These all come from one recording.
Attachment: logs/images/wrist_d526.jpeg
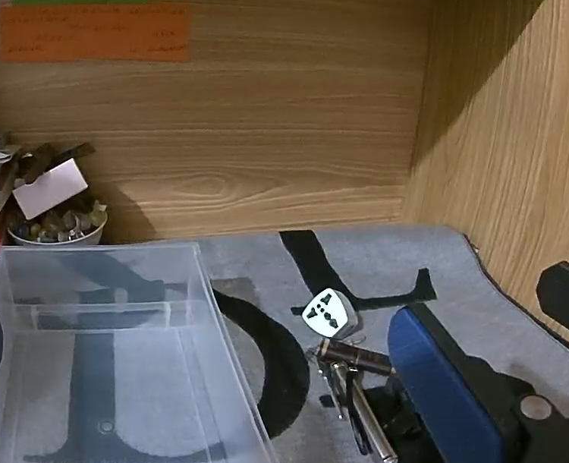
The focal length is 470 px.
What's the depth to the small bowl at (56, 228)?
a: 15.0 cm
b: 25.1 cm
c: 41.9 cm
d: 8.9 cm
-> c
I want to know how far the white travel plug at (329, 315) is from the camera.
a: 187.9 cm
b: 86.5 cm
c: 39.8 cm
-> c
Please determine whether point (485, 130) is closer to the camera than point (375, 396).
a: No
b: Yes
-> a
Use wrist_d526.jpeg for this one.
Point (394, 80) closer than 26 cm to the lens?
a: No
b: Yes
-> a
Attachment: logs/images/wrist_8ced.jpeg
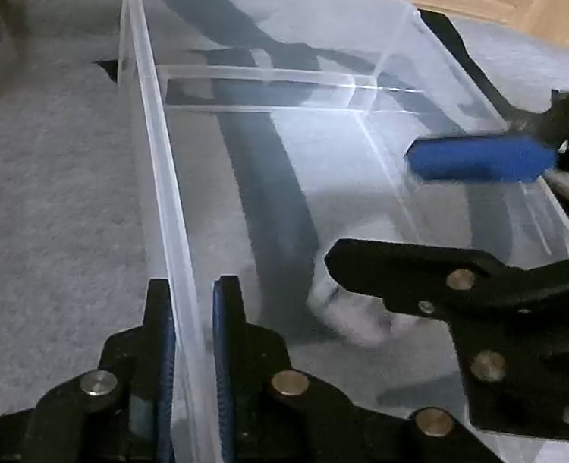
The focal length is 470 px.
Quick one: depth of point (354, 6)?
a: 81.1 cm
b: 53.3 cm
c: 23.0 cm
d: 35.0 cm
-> c
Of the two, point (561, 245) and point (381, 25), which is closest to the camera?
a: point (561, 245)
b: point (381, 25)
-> a
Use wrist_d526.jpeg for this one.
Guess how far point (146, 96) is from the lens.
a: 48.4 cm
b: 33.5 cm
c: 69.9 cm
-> a
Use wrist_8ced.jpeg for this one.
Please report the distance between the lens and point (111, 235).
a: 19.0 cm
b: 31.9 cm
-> a
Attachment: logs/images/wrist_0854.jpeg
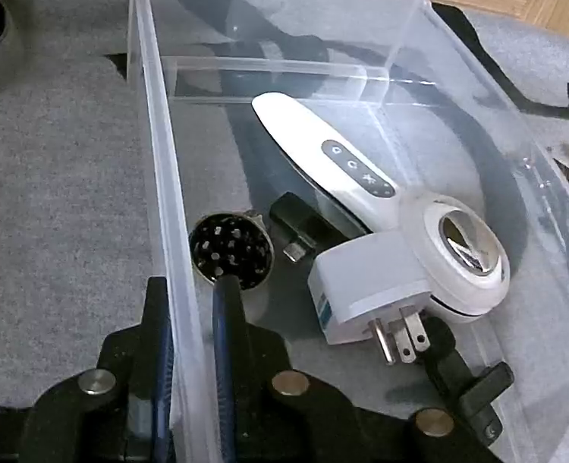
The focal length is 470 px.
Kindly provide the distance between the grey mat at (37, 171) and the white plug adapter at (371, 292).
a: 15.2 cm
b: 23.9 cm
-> a
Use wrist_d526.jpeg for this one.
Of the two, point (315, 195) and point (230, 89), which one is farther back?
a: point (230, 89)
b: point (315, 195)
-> b
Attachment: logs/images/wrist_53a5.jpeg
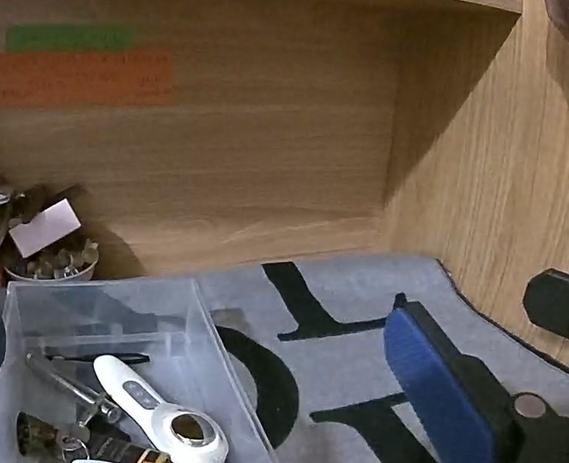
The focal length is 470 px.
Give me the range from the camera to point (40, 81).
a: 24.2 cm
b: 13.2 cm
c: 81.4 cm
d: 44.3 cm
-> d
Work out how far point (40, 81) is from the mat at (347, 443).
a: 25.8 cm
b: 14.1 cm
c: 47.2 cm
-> c
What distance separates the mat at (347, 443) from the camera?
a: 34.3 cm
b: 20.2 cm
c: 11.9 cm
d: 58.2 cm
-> a
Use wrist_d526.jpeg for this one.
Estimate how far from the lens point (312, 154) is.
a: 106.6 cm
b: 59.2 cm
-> b
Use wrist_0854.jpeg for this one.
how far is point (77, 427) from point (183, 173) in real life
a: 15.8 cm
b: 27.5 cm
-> a
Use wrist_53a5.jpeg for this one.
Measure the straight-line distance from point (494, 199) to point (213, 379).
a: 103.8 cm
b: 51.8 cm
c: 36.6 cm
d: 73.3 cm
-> c
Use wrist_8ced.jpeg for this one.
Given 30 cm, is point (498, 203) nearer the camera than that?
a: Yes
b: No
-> a
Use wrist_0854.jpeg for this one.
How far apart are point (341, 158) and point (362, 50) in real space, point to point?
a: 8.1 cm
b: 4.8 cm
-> a
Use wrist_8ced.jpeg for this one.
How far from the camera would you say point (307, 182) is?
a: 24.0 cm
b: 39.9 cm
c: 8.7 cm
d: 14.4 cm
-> a
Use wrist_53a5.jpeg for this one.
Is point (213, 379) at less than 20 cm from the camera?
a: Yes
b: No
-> b
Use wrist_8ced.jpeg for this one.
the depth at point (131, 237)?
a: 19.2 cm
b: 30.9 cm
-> a
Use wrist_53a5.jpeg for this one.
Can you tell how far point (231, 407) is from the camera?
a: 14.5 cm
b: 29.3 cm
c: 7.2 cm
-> b
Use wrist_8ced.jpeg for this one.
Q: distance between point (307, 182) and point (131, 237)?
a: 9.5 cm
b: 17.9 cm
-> a
